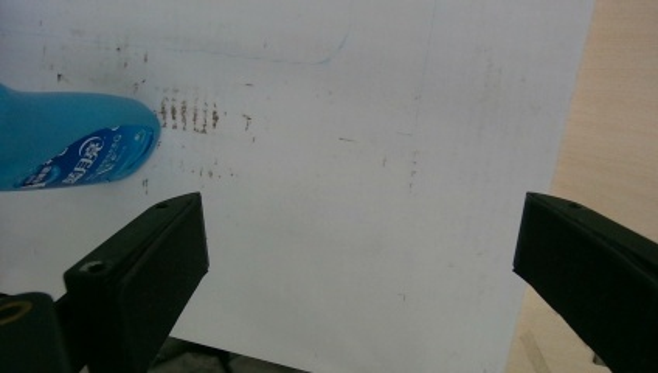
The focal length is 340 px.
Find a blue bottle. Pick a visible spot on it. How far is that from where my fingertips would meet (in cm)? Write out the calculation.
Where the fingertips would meet: pixel (355, 205), depth ≈ 11.2 cm
Blue bottle: pixel (78, 137), depth ≈ 25.1 cm
Forward = object depth − fingertip depth = 25.1 − 11.2 = 13.9 cm
Right of the fingertips ≈ -19.7 cm
Down from the fingertips ≈ -4.3 cm
Straight-line distance = √(forward² + right² + down²) = √(13.9² + (-19.7)² + (-4.3)²) = 24.5 cm
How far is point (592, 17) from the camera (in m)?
0.270
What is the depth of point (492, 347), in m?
0.311
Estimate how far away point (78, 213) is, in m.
0.367
